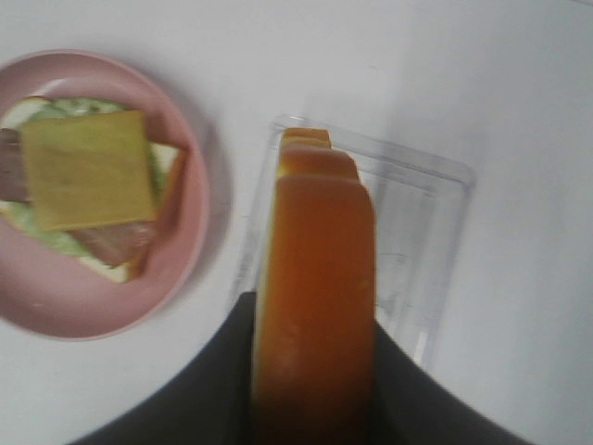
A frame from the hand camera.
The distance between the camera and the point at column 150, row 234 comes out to 12.7 inches.
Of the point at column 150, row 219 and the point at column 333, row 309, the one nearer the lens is the point at column 333, row 309.
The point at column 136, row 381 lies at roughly 13.9 inches from the camera.
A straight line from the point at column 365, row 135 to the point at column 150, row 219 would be 6.5 inches long.
